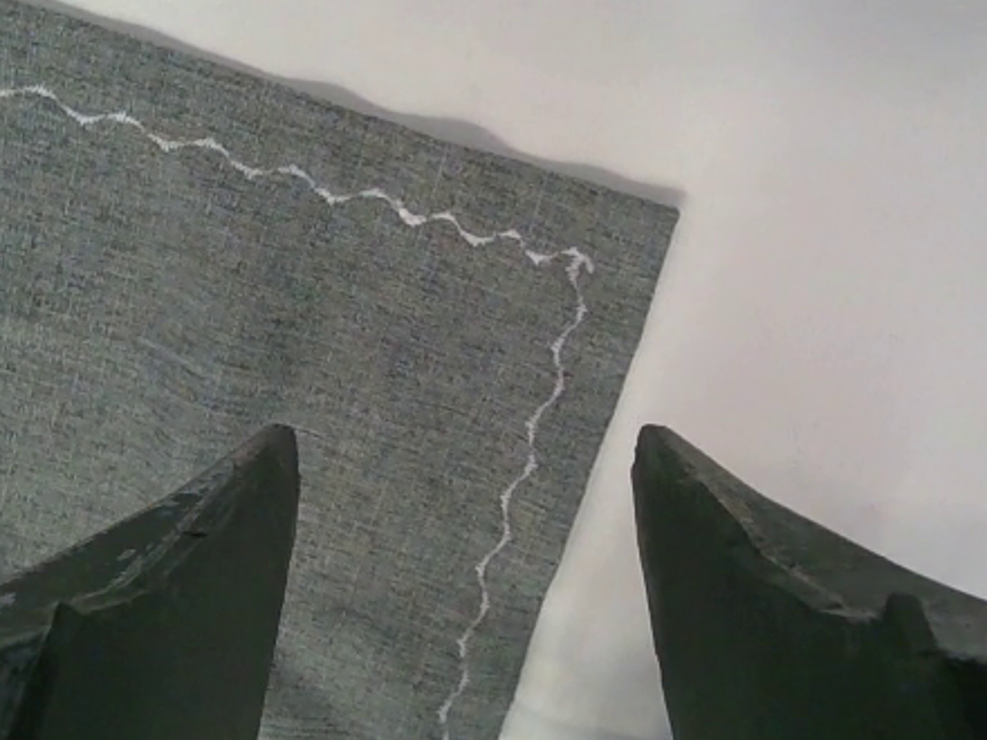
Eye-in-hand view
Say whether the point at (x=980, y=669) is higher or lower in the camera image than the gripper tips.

In the camera image, the point at (x=980, y=669) appears lower than the gripper tips.

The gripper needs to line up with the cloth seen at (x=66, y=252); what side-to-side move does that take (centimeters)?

Roughly 10 cm left for the cloth seen at (x=66, y=252).

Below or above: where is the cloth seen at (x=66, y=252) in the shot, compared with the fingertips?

In the shot, the cloth seen at (x=66, y=252) is above the fingertips.

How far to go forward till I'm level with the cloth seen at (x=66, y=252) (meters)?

0.08 m forward.

